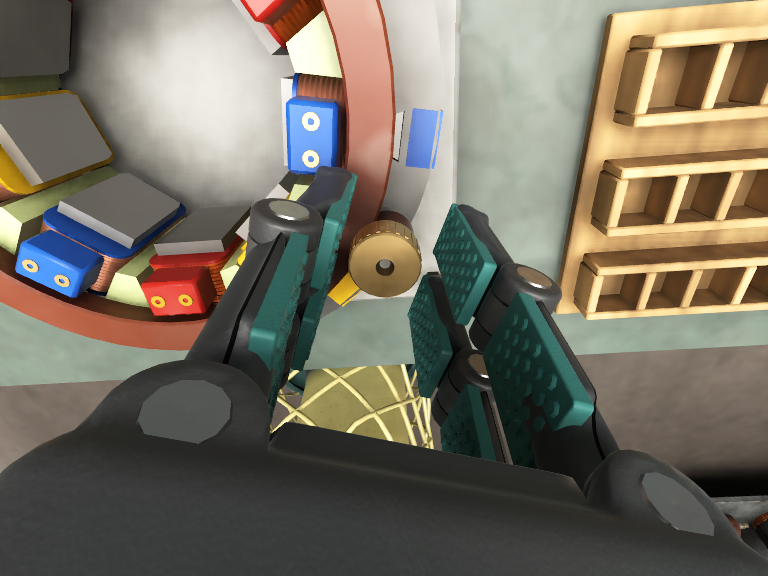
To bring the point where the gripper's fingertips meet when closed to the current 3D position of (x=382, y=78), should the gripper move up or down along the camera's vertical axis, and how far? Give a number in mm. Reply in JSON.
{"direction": "up", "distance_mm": 60}

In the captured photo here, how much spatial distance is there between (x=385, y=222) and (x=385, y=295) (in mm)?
27

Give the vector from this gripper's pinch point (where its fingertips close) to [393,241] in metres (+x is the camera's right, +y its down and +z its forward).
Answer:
(0.003, -0.011, 0.001)

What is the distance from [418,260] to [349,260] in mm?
24

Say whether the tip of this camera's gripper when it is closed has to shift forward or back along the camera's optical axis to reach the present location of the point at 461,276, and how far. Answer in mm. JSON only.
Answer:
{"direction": "back", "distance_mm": 20}

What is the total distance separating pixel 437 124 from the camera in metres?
0.15

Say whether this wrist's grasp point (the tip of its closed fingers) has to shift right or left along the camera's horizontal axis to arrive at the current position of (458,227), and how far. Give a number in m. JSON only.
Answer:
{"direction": "right", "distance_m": 0.023}

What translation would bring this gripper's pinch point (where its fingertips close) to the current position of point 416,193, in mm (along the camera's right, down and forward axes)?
(14, -36, 36)

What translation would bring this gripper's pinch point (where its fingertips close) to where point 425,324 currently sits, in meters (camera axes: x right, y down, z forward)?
(0.014, 0.017, 0.001)

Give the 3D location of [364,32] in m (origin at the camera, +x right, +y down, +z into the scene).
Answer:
(-0.006, -0.075, 0.112)

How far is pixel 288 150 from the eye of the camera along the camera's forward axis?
0.13 m

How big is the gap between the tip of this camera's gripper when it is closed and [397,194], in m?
0.05

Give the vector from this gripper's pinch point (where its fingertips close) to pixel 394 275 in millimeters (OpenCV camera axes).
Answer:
(3, 0, 8)

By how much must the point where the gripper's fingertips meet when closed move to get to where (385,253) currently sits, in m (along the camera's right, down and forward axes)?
(0.000, -0.007, 0.003)

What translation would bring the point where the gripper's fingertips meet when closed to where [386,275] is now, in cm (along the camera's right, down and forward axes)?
(0.1, 0.0, 0.8)

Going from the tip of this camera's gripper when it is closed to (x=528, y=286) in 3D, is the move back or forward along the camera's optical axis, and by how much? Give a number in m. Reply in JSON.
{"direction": "back", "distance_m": 0.041}

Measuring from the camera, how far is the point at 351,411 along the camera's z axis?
2.975 feet

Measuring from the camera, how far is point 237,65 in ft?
0.63

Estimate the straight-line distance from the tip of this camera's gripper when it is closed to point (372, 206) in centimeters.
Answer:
2.7

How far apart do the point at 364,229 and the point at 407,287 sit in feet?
0.09
